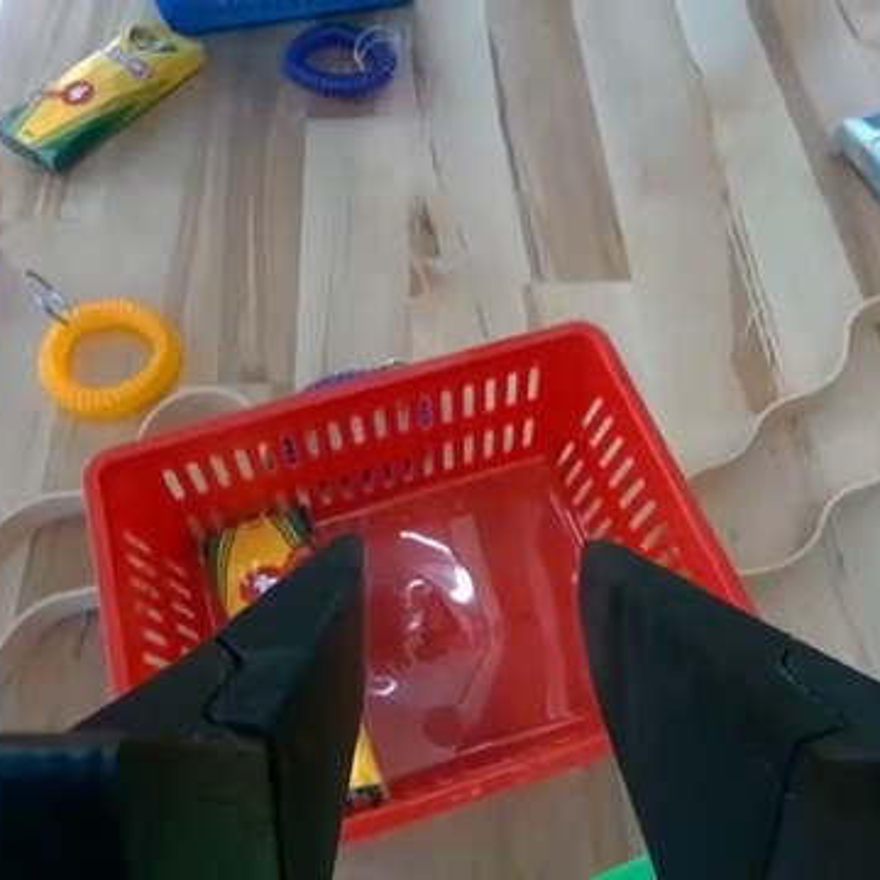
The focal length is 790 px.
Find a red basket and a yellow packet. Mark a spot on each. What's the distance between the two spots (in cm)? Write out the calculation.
Red basket: at (499, 436), depth ~ 25.9 cm
Yellow packet: at (55, 125), depth ~ 34.5 cm
Gap in the image plane ~ 23.0 cm
Depth gap = 34.5 - 25.9 = 8.6 cm
Total distance = sqrt(gap in the image plane**2 + depth gap**2) = sqrt(23.0**2 + 8.6**2) = 24.6 cm
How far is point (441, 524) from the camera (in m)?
0.263
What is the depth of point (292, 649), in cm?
7.3
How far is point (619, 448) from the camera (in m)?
0.227
